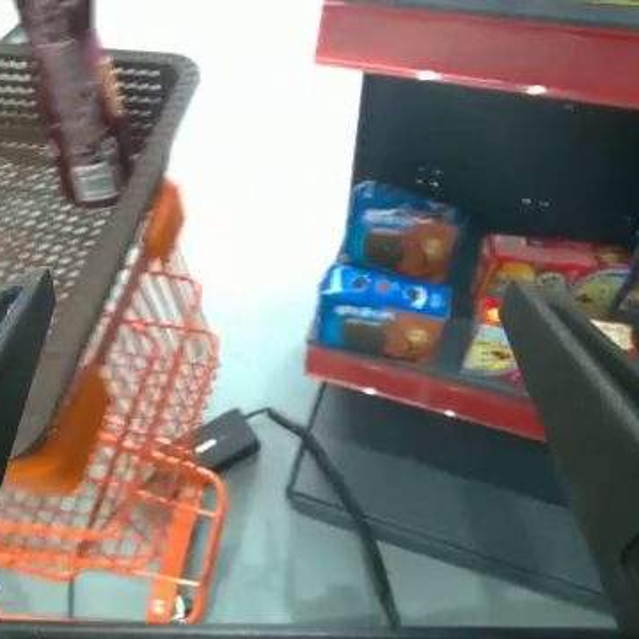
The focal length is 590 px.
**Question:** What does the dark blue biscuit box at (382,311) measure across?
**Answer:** Approximately 0.131 m.

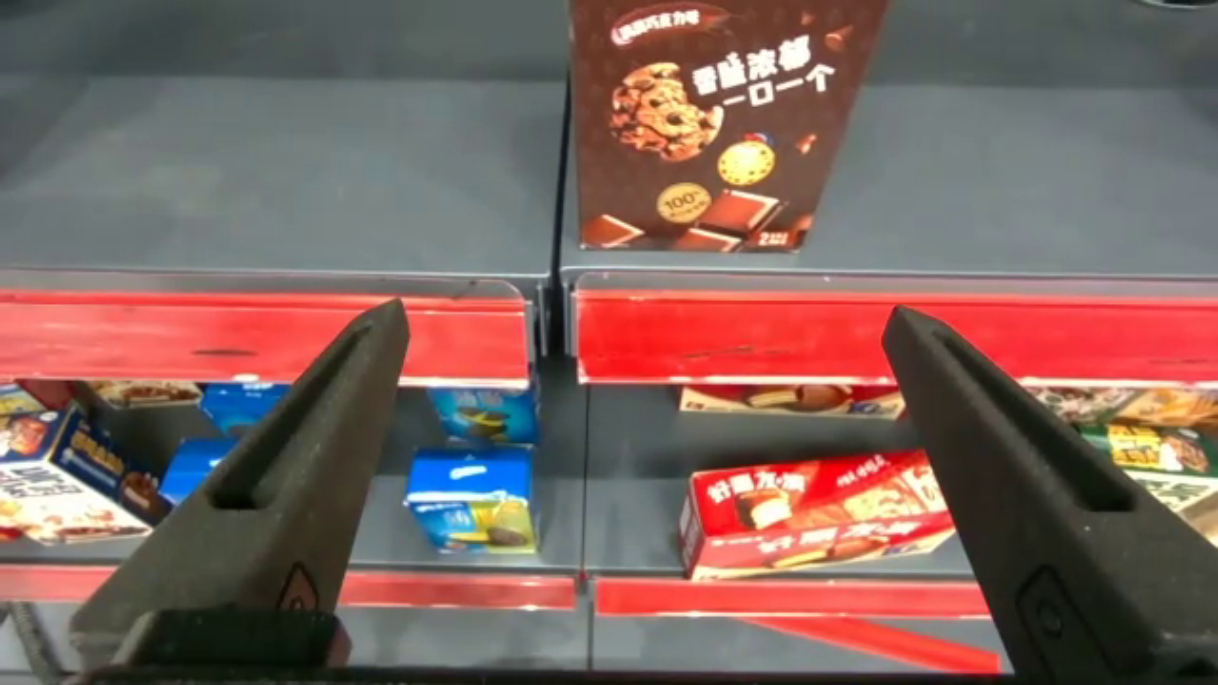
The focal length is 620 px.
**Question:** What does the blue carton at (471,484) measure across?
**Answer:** Approximately 0.096 m.

